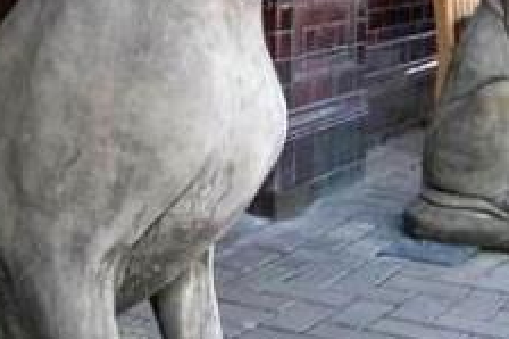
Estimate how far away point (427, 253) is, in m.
4.648
